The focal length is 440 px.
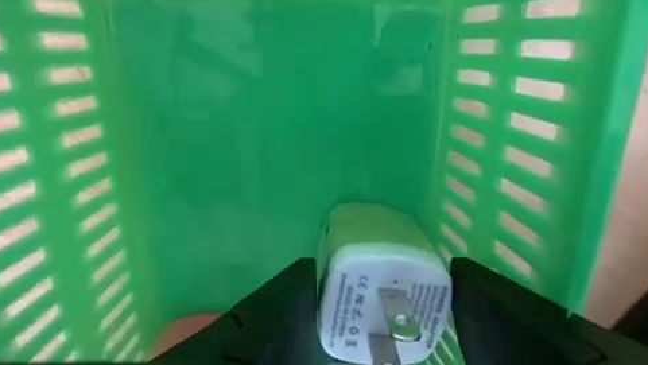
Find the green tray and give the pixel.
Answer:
(244,104)

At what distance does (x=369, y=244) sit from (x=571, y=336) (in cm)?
4.2

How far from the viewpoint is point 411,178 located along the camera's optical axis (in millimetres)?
127

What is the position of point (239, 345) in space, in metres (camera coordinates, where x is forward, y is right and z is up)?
(0.062, -0.012, -0.024)

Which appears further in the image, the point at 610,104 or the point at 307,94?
the point at 307,94

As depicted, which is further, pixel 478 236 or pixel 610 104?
pixel 478 236

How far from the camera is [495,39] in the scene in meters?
0.097

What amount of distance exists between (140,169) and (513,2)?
4.02 inches

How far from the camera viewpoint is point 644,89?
0.120 metres

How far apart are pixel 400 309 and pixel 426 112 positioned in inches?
2.20

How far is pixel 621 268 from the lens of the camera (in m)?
0.138

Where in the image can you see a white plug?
(381, 291)

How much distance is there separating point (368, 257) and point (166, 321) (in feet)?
0.268

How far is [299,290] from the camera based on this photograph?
0.084 meters

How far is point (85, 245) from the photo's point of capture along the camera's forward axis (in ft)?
0.371

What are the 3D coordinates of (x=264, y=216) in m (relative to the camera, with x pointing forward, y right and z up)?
(0.128, -0.017, -0.010)

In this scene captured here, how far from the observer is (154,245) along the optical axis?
0.131 metres

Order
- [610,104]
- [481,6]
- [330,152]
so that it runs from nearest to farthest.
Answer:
1. [610,104]
2. [481,6]
3. [330,152]

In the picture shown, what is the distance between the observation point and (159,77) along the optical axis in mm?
116
